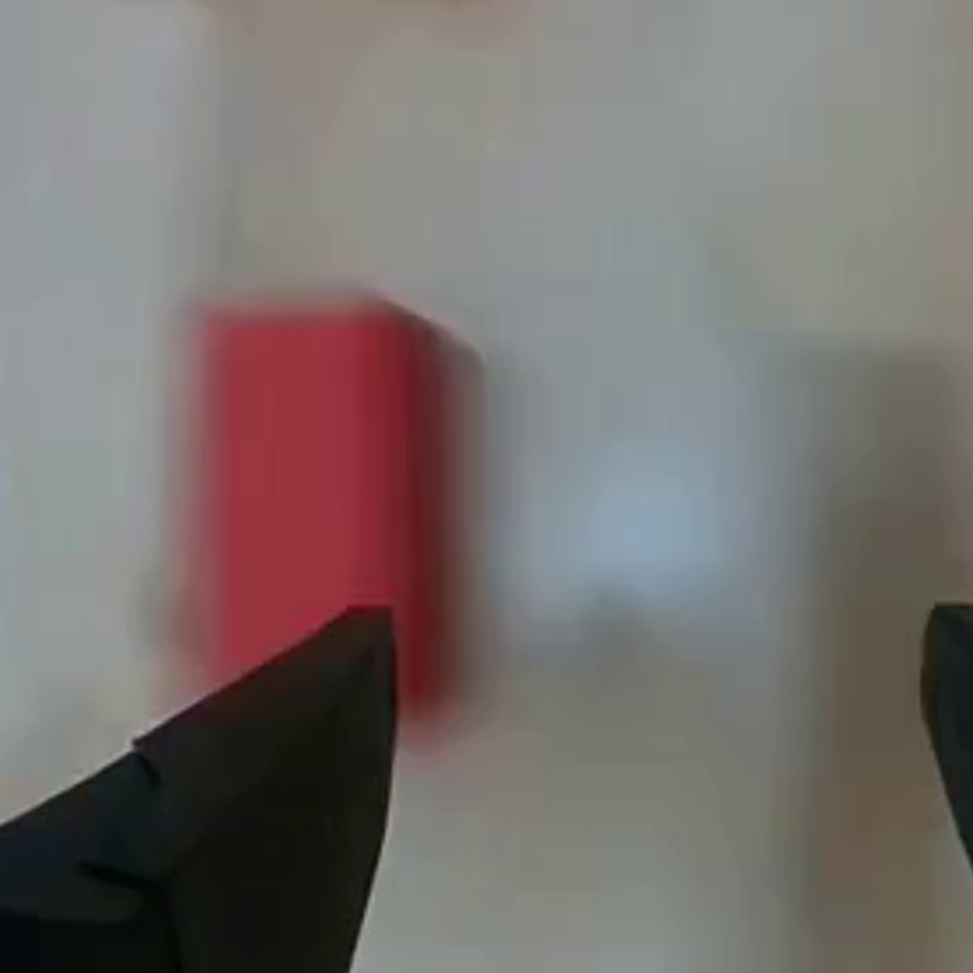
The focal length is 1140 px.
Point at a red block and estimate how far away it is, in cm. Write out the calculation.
Position in the image: (320, 509)
Opposite edges: (197, 509), (446, 509)
Span in pixels = 446 − 197 = 249 px
Real span ≈ 3.5 cm
Distance from the camera = focal length × real span ÷ span in pixels = 1140 × 3.5 ÷ 249 = 16.0 cm
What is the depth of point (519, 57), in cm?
18.3
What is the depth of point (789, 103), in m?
0.173
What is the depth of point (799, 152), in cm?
17.3
